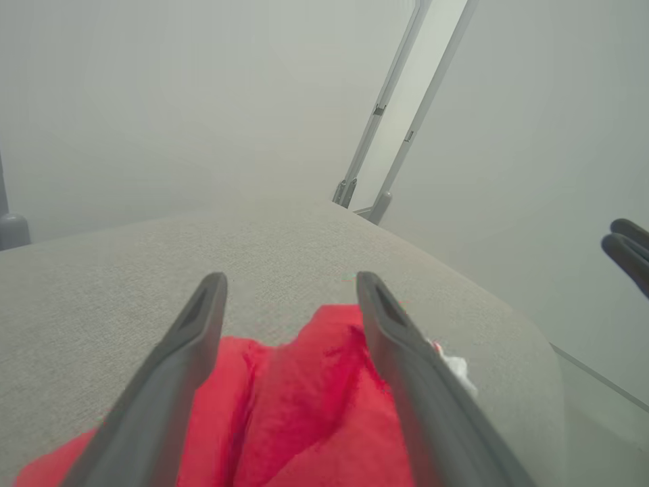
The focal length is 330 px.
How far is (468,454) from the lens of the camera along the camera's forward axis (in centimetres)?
5.4

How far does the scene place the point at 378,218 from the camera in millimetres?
1178

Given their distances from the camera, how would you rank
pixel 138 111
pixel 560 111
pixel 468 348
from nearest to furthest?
1. pixel 468 348
2. pixel 138 111
3. pixel 560 111

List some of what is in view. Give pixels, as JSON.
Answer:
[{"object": "red folds", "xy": [304, 406]}]

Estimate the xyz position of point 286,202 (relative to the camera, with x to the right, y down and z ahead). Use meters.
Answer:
(-0.063, -0.067, 0.545)

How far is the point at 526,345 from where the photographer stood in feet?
1.432

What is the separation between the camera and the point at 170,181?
25.52 inches

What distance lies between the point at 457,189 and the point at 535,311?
0.446 metres

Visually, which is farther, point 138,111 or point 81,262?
point 138,111

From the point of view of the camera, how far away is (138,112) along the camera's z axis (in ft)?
1.709

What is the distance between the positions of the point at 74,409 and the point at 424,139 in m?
1.098

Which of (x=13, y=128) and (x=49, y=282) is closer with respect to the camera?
(x=49, y=282)

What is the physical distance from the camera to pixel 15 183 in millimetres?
439

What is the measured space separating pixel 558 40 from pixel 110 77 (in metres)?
1.041

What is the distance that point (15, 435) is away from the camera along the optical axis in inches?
6.02

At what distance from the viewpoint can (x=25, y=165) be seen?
0.437m

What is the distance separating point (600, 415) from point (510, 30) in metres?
1.079

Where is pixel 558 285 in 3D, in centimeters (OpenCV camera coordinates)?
(68.5, 12.4, 103.0)
